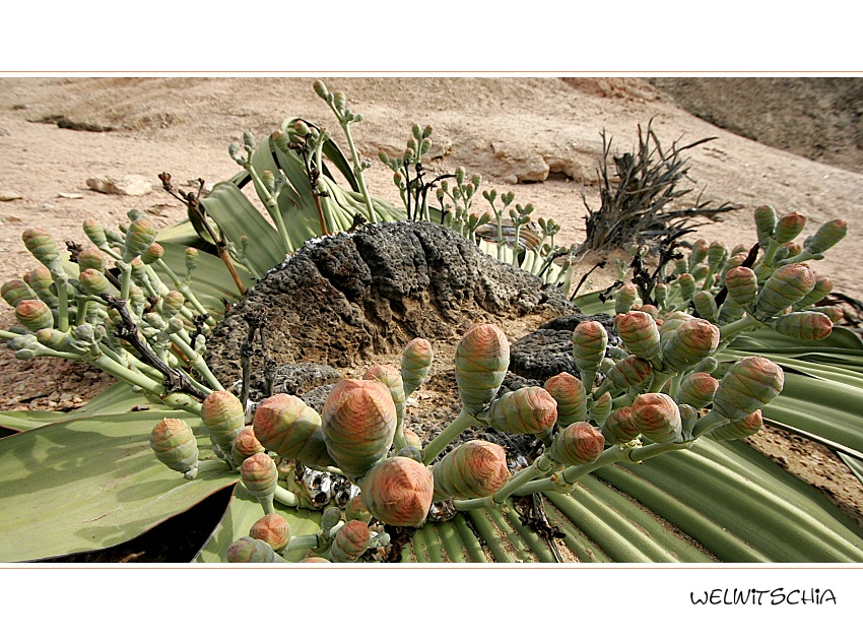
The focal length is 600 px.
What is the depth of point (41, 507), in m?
0.48
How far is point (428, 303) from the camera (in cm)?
72.1
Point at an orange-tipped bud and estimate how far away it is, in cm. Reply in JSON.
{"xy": [358, 425], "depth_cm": 28.6}
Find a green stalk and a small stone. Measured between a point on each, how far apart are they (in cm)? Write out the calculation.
Green stalk: at (357, 168), depth ≈ 83.4 cm
Small stone: at (121, 185), depth ≈ 154.6 cm
Gap in the image plane ≈ 71.0 cm
Depth gap = 154.6 − 83.4 = 71.2 cm
Distance = √(gap in the image plane² + depth gap²) = √(71.0² + 71.2²) = 100.6 cm
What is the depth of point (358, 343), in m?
0.68
